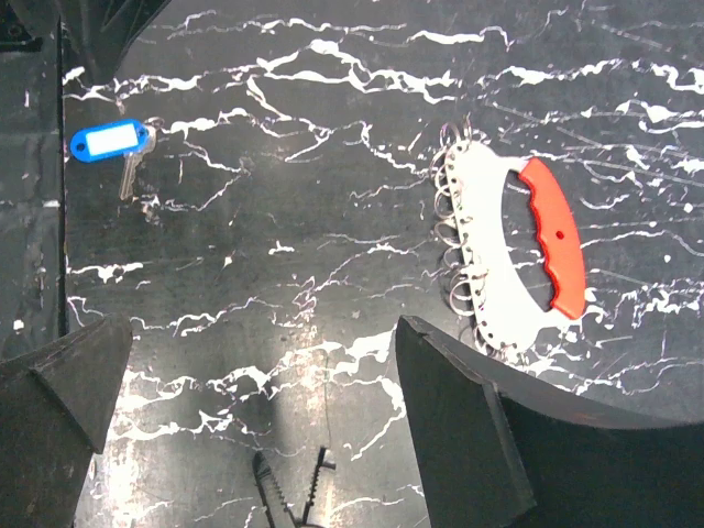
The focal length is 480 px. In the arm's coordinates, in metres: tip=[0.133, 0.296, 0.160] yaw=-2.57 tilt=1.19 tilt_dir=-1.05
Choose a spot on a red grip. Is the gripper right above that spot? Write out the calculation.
Red grip: at (557, 233)
Where the gripper would land: (239, 371)
Offset right in the picture ≈ 0.222 m
Offset up in the picture ≈ 0.096 m
Picture right, in the arm's axes = (cos(yaw), sin(yaw)) = (cos(-2.57), sin(-2.57)) = (-0.841, -0.541)
Picture up, in the arm's axes = (-sin(yaw), cos(yaw)) = (0.541, -0.841)
Move = offset right · picture right + offset up · picture up = 0.222 · (-0.841, -0.541) + 0.096 · (0.541, -0.841) = (-0.135, -0.201) m
New position = tip + move = (0.133, 0.296) + (-0.135, -0.201) = (-0.002, 0.095) m
Distance to move = √((-0.135)² + (-0.201)²) = 0.242 m
Lined up (within 0.02 m)? 0.242 ≥ 0.02, so no
